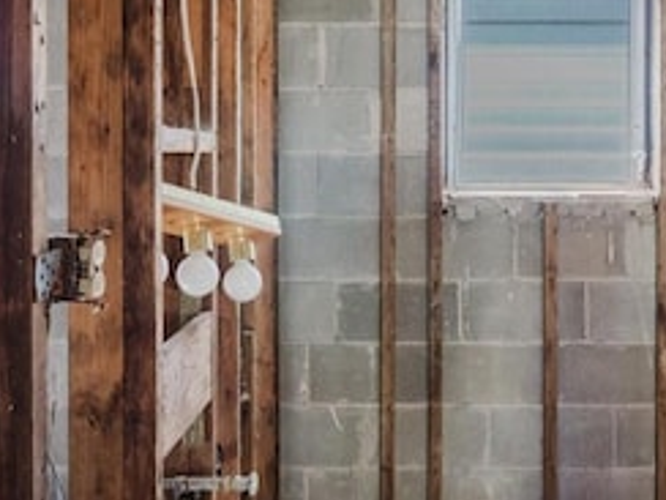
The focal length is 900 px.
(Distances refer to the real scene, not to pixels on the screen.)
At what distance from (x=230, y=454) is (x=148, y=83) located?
47.0 inches

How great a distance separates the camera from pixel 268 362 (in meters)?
3.26

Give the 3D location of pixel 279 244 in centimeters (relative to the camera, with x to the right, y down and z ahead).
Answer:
(-19, -3, 330)

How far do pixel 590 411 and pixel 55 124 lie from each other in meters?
2.20

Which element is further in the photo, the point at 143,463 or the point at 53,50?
the point at 53,50

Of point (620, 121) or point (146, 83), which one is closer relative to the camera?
point (146, 83)

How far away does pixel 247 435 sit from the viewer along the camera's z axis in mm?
3098

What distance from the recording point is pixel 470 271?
3.29 metres

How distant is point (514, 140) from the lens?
14.4 feet

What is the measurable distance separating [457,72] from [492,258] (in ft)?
2.29

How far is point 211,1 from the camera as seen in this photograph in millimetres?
2125

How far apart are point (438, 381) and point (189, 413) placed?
59.8 inches

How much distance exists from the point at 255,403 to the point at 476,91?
1881 millimetres

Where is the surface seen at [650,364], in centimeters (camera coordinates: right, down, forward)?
(115, 41, 327)

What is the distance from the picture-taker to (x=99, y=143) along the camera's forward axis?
5.21 feet

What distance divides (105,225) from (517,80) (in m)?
2.90

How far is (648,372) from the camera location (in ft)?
10.7

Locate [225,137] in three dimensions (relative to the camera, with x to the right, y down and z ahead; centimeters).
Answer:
(-28, -30, 237)

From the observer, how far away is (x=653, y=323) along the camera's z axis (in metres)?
3.25

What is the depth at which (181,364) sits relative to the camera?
191 centimetres
